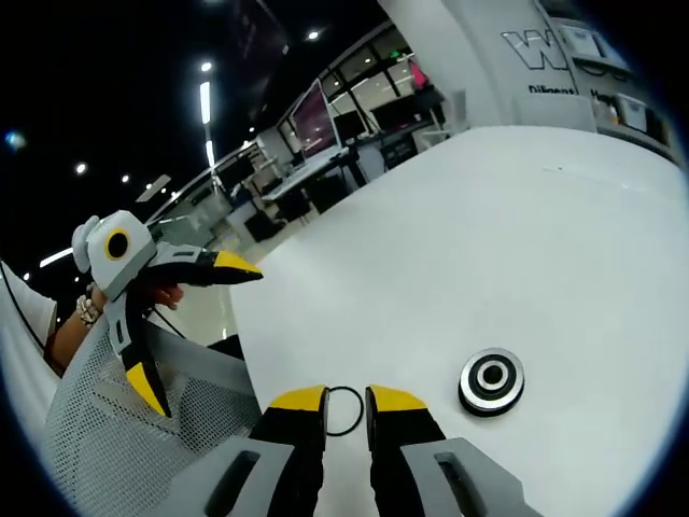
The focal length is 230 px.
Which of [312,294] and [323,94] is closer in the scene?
[312,294]

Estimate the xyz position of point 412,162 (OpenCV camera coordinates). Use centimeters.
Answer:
(20.0, -34.1, 62.0)

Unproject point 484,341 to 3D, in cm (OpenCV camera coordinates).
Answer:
(10.3, 5.2, 14.4)

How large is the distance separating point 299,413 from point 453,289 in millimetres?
176

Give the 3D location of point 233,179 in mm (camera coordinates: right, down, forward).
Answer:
(-1736, -1422, 2931)

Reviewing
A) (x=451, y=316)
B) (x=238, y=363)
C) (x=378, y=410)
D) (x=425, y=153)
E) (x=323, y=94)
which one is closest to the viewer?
(x=378, y=410)

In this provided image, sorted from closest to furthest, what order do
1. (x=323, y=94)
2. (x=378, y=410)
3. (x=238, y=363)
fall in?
(x=378, y=410) < (x=238, y=363) < (x=323, y=94)

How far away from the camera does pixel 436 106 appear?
1699 millimetres

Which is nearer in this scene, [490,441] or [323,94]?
[490,441]

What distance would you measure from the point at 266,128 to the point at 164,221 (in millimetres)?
3200

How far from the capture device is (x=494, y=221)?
0.24 metres

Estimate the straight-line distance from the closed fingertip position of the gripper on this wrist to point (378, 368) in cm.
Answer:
5.2

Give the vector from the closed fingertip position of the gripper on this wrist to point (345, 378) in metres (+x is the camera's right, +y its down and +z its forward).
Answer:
(-0.006, 0.027, 0.051)

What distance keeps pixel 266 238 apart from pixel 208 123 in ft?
7.55

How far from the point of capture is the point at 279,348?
9.49 inches

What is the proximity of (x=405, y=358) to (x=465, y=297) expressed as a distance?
76 millimetres

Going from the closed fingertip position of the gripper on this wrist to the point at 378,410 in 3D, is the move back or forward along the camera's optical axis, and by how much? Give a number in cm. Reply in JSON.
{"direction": "back", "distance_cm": 4.8}

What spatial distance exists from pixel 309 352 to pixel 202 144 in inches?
199.55

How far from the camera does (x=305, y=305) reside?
28.5 centimetres

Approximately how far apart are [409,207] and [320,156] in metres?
0.47

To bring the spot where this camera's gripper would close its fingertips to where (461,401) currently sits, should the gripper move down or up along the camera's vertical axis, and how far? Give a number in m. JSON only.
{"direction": "down", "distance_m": 0.019}

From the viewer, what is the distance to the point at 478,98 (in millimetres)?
1269

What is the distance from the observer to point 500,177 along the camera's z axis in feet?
1.06

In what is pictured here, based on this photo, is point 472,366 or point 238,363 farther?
point 238,363

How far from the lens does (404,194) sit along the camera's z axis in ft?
1.41

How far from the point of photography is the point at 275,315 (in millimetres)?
298

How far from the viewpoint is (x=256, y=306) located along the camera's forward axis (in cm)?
34.1
